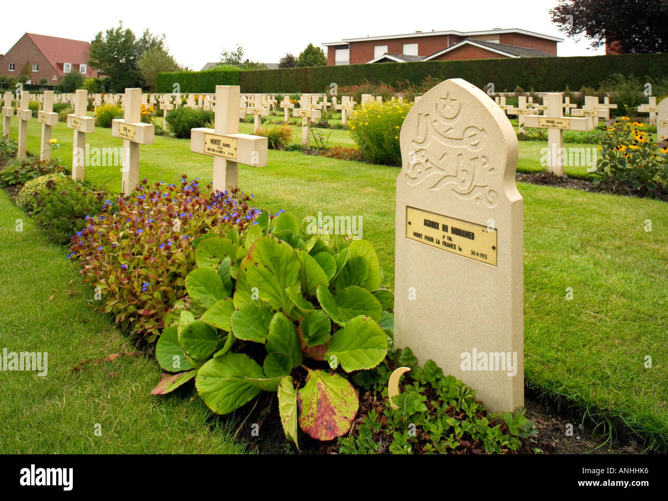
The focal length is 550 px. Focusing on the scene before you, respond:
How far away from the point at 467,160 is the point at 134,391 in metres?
2.16

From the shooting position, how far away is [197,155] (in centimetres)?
1157

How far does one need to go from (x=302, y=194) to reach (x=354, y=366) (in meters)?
4.94

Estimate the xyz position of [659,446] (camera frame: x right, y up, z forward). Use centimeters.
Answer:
(155, -93, 261)

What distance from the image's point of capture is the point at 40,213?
6224 millimetres

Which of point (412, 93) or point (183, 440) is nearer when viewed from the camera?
point (183, 440)

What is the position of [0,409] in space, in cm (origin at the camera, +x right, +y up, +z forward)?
(-173, -82, 286)

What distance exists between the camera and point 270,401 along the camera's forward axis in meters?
2.95

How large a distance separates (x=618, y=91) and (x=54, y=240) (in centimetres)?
1941

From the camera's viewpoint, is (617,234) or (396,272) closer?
(396,272)

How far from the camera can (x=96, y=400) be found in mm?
2940

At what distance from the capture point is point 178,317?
334 cm

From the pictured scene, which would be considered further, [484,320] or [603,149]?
[603,149]

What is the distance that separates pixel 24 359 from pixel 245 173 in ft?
20.5

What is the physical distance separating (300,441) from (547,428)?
124 centimetres

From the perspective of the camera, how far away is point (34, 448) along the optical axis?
99.2 inches

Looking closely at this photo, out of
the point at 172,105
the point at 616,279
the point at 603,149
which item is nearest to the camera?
the point at 616,279

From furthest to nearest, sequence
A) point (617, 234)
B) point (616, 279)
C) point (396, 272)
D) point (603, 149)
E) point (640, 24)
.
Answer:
point (640, 24) > point (603, 149) > point (617, 234) > point (616, 279) > point (396, 272)

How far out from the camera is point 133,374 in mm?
3286

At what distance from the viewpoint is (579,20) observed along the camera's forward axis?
28.7 metres

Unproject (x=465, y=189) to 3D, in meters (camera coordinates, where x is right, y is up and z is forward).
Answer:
(0.62, 0.29, 2.61)

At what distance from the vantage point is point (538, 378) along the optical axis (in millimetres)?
3093

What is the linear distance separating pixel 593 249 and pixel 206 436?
13.1 feet
